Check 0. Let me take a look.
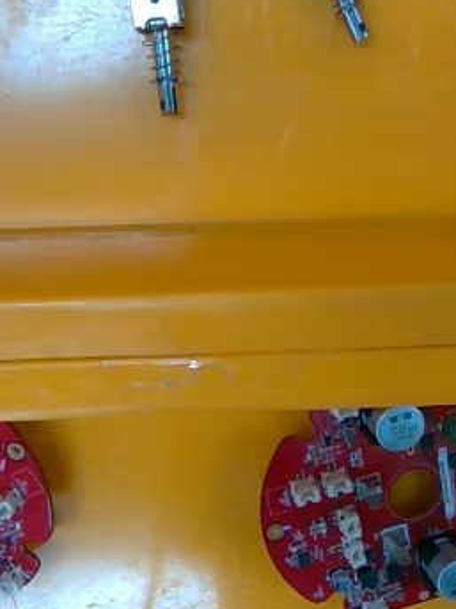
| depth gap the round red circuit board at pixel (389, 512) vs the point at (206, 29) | 3.2 centimeters |
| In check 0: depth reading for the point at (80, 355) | 16.5 centimeters |
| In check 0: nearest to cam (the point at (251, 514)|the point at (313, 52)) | the point at (313, 52) |
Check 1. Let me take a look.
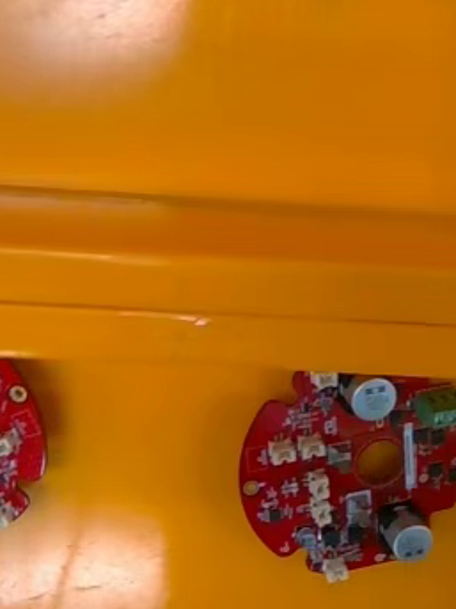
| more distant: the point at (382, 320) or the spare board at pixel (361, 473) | the spare board at pixel (361, 473) |
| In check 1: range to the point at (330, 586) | 28.6 centimeters |
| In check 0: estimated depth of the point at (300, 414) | 23.6 centimeters |
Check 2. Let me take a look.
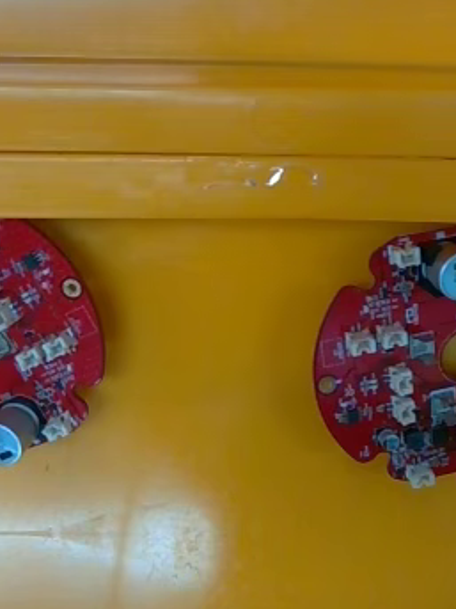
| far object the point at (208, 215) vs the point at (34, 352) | the point at (34, 352) |
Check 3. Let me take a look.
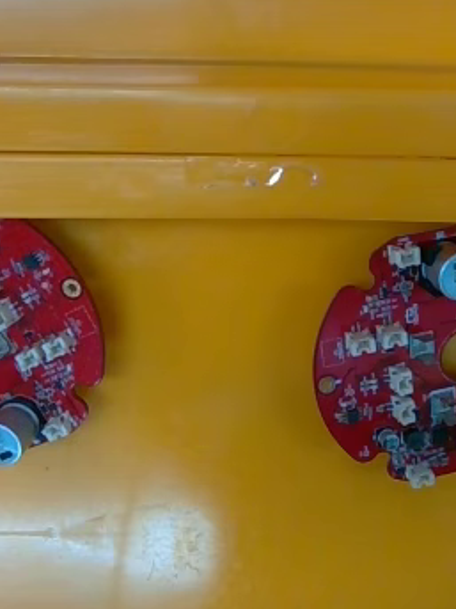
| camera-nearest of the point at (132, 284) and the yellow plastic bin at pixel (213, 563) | the point at (132, 284) |
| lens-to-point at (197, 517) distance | 26.9 centimeters |
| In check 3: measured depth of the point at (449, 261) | 20.8 centimeters |
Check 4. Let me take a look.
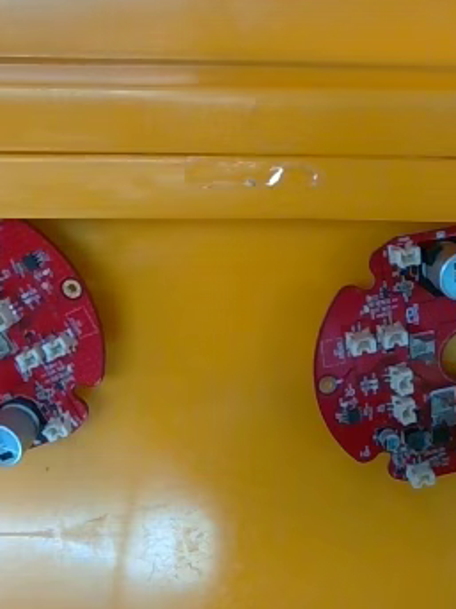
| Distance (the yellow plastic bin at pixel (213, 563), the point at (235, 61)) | 18.8 centimeters |
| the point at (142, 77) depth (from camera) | 21.3 centimeters |
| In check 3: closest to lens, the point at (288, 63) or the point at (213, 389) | the point at (288, 63) |
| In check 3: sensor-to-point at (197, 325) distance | 24.3 centimeters |
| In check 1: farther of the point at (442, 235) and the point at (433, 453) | the point at (433, 453) |
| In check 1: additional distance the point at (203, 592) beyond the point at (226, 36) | 6.1 centimeters |
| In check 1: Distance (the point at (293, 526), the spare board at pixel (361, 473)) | 3.3 centimeters |
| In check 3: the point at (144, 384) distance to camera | 25.1 centimeters |
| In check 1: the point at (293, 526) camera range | 26.1 centimeters |
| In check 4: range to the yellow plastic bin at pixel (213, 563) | 27.6 centimeters |
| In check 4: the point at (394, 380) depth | 23.1 centimeters |
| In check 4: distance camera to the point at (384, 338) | 22.8 centimeters |
